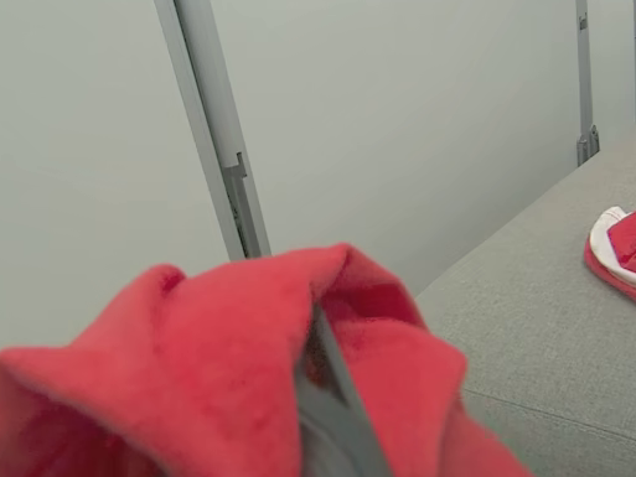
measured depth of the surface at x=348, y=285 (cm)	12
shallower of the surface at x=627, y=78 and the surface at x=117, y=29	surface at x=117, y=29
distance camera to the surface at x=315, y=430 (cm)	8
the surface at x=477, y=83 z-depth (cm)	123
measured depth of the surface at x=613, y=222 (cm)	63
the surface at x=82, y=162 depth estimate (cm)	66
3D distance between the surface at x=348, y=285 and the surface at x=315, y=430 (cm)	4
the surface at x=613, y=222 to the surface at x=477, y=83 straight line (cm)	67
